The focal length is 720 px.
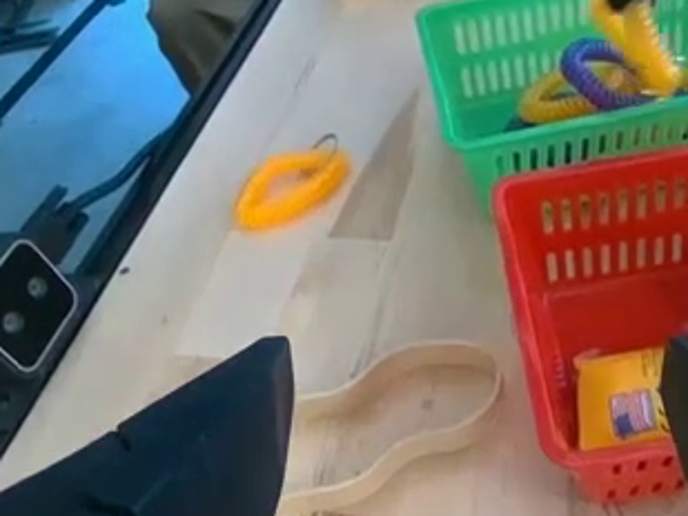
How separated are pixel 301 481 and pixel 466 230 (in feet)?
0.428

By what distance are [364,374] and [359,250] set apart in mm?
73

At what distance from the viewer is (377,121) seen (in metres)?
0.392

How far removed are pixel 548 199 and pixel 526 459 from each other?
9.2 cm

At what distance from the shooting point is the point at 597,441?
22.4 cm

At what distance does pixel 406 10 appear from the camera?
1.513ft

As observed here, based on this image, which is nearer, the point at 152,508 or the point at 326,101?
the point at 152,508

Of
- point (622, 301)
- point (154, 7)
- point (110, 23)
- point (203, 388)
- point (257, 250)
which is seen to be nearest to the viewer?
point (203, 388)

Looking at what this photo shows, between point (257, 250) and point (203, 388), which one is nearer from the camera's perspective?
point (203, 388)

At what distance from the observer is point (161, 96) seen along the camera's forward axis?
2.092m

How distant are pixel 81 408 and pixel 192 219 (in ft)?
0.353

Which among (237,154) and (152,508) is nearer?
(152,508)

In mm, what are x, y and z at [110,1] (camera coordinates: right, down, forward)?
(-813, -905, 2605)

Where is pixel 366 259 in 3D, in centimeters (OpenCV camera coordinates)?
(1.1, 0.0, 32.5)

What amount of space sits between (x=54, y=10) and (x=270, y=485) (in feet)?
9.623

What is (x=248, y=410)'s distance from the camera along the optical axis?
0.085 m

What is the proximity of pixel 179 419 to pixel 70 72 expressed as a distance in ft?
8.058

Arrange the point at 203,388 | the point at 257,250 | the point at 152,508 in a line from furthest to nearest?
1. the point at 257,250
2. the point at 203,388
3. the point at 152,508

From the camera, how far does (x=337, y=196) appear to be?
357mm

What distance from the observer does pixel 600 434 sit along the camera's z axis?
225 mm

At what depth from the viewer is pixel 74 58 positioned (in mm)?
2382

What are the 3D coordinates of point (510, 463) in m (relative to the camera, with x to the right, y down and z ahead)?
(0.058, 0.071, 0.244)

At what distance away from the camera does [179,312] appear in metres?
0.331
